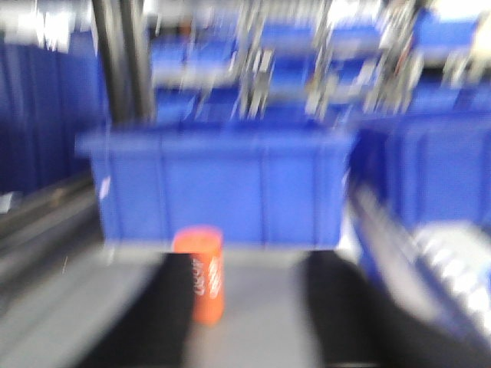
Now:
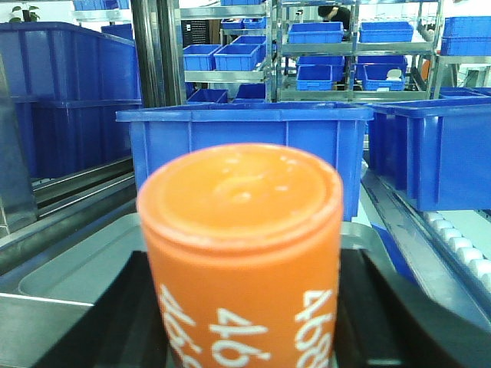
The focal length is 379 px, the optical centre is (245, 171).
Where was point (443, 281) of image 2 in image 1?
hidden
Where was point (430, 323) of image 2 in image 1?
on the gripper
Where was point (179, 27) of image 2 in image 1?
[145, 34]
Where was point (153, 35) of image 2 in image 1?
[117, 42]
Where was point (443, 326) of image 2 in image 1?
on the gripper
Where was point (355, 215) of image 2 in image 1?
[338, 245]
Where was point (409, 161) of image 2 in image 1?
[390, 181]
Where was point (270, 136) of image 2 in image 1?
[246, 170]
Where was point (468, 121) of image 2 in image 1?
[449, 141]
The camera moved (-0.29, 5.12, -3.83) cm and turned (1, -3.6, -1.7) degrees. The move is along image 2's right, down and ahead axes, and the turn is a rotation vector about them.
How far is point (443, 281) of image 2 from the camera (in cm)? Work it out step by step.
Same point in image 1: hidden, so can't triangulate
Depth by eye ≈ 35.8 cm
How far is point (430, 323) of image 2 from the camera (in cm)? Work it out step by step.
Same point in image 1: it moves with the camera, so can't triangulate
Depth by eye ≈ 7.2 cm
